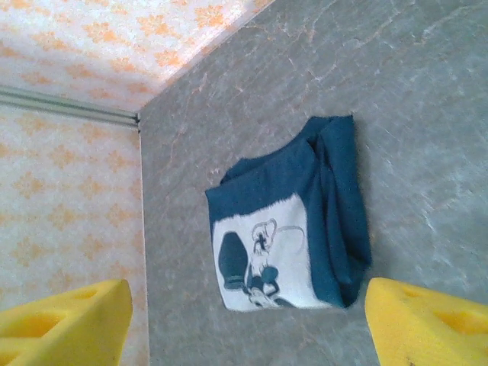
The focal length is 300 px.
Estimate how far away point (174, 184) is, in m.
0.606
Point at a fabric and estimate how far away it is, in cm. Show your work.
Location: (290, 240)
Opposite edges: (278, 150), (299, 307)
Size in pixels = sqrt((299 - 278)^2 + (307 - 150)^2) = 158 px
True size ≈ 17.7 cm
Distance from the camera = focal length * true size / size in pixels = 300 * 17.7 / 158 = 33.6 cm
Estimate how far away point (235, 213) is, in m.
0.410
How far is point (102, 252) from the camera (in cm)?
71.3
